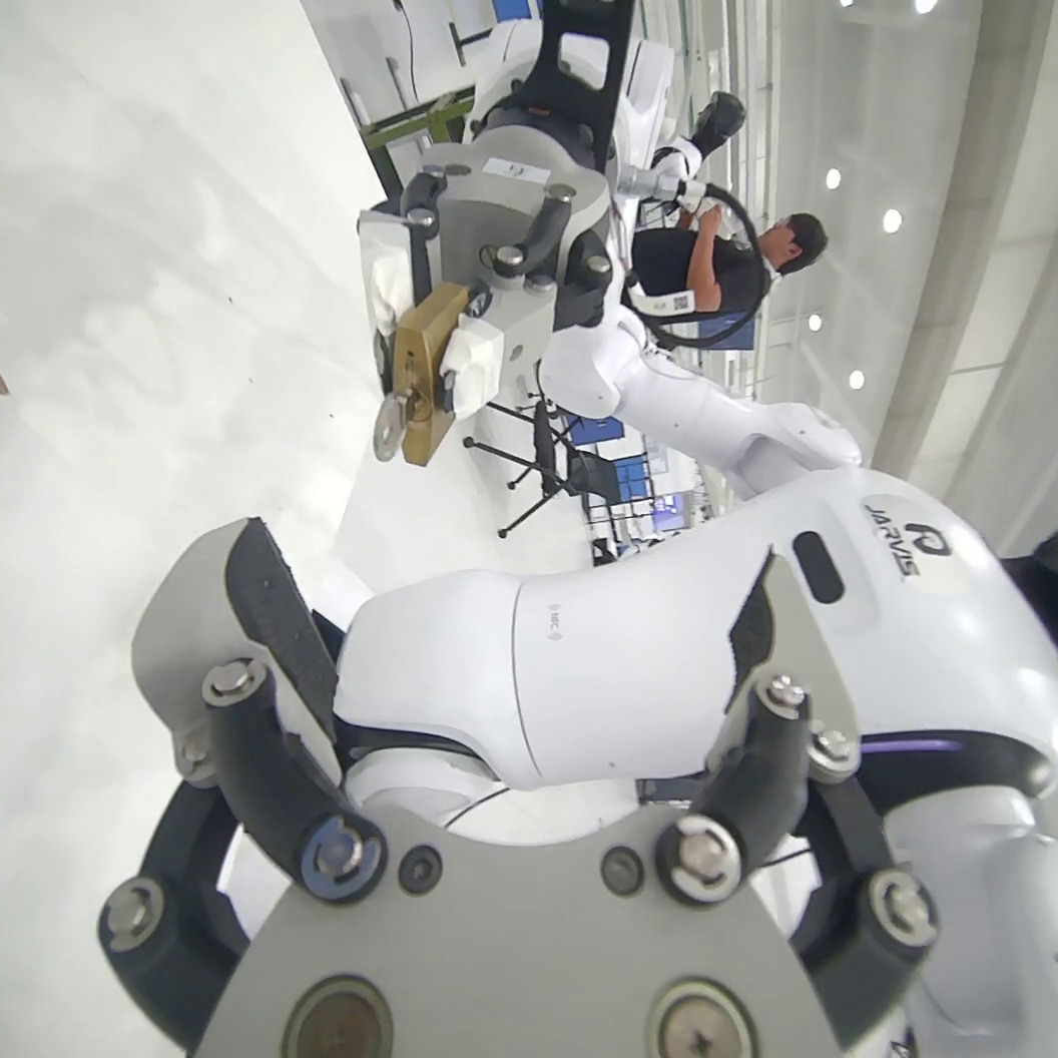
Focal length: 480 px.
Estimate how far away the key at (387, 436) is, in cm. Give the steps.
Real span ≈ 1.8 cm
Opposite edges: (381, 461), (398, 394)
Span in the image = √((398 − 381)² + (461 − 394)²) = 69 px
Distance = focal length × real span ÷ span in the image = 480 × 1.8 ÷ 69 = 12.5 cm
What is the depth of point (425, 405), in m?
0.13
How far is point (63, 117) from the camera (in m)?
0.23
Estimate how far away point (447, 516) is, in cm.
231.5
